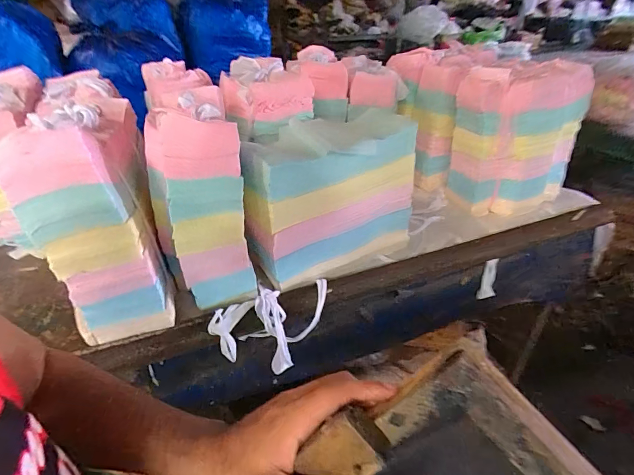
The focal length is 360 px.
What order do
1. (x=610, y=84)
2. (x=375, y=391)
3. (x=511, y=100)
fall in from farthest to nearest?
1. (x=610, y=84)
2. (x=511, y=100)
3. (x=375, y=391)

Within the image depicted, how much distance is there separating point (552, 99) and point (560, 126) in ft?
0.23

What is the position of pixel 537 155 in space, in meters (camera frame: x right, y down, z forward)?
(0.535, -0.199, 0.878)

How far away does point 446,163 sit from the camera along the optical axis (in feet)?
3.30

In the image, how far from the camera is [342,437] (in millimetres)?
246

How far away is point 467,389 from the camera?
234 mm

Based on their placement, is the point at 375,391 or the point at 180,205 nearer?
the point at 375,391

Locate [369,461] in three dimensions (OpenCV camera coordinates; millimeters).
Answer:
(35, 150, 242)

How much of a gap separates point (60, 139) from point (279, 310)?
1.354 feet

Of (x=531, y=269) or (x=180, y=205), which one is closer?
(x=180, y=205)

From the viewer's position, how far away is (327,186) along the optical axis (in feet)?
2.03

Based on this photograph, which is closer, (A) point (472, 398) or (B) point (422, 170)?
(A) point (472, 398)

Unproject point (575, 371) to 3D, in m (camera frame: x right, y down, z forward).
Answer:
(1.383, 0.718, 1.935)

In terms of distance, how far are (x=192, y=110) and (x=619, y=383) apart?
2.40 meters

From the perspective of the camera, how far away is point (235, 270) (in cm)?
62.7

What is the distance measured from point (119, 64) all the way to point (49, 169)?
1074 millimetres

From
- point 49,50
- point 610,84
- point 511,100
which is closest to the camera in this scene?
point 511,100

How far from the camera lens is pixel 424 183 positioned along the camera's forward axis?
40.34 inches

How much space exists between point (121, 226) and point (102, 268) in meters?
0.07

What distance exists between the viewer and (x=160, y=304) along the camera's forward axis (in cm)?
58.3

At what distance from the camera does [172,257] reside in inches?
26.15

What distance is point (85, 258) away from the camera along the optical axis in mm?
508

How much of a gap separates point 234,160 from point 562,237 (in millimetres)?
864
